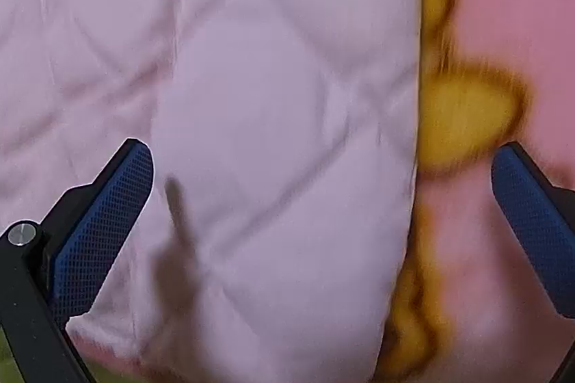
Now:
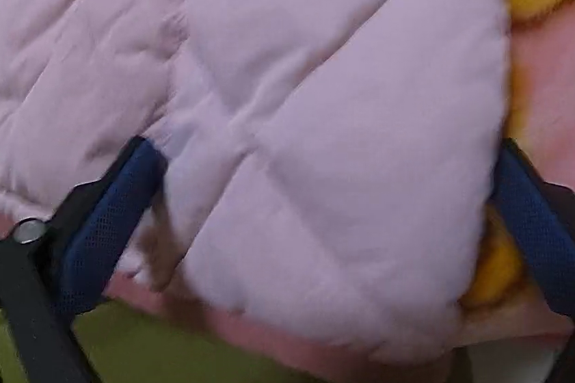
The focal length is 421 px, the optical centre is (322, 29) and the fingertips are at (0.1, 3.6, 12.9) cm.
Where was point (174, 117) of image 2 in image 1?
[145, 240]
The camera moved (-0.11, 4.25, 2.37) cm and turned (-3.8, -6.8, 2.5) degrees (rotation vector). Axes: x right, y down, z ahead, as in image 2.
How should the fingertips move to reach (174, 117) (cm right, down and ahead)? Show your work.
Same point in image 1: (145, 240)
Lens distortion: too large to triangulate
Estimated depth ~ 11.2 cm
Right of the camera ~ -4.2 cm
Down from the camera ~ 2.5 cm
From the fingertips = (right, down, depth) - fingertips = (-4.2, 2.5, 11.2) - (0.1, 3.6, 12.9) = (-4.3, -1.1, -1.7) cm
Would closing now pinch that exact spot? maybe
